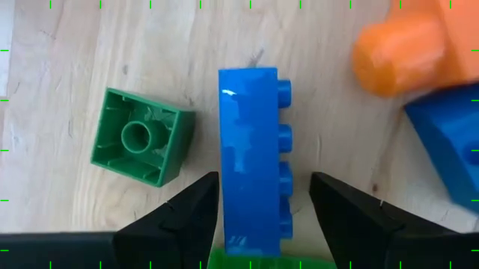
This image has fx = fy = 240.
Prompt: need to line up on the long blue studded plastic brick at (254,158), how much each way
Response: 0.2 inches left, 0.8 inches up

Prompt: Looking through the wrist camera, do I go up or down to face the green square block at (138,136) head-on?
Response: Up

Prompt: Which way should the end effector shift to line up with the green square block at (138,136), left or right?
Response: Left

